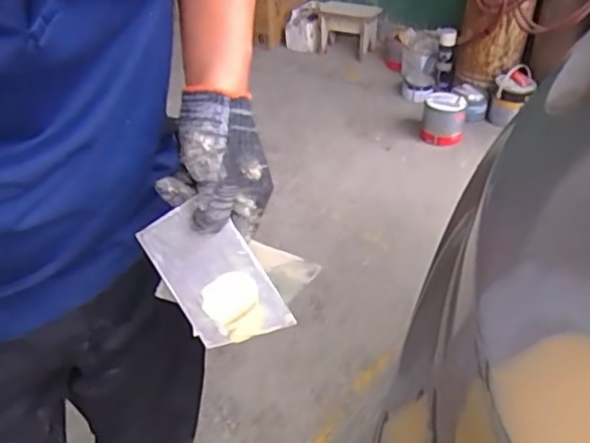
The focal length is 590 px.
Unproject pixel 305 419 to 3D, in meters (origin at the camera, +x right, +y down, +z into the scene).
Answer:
(0.024, 0.455, 1.355)

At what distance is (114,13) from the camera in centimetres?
32.3

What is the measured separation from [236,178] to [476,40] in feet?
6.309

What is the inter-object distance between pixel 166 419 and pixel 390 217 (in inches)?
46.67

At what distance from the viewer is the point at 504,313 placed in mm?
294

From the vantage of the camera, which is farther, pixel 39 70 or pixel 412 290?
pixel 412 290

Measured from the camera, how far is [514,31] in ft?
6.791

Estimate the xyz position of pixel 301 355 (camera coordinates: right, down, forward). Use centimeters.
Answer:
(1.7, 33.7, 148.6)

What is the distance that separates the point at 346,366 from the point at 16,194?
1.242 meters

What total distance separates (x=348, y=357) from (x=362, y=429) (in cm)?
20.4

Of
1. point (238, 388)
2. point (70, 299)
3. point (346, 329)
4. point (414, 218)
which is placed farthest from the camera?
point (414, 218)

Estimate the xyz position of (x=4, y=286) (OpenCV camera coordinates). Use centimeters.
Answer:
(-21.7, 4.9, 44.3)

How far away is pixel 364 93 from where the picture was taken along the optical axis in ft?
7.949

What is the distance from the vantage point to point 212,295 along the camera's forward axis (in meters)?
0.493

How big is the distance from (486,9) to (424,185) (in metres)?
0.628

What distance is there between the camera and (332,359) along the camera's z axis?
1.502 metres

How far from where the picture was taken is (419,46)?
2349 mm

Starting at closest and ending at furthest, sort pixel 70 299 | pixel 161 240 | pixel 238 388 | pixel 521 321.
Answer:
pixel 521 321, pixel 161 240, pixel 70 299, pixel 238 388

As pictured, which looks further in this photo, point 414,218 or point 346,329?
point 414,218

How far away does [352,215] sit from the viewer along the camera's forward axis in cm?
190.2

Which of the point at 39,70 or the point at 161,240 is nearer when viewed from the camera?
the point at 39,70

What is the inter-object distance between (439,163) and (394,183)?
0.185m

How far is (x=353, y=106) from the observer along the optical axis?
2.357m
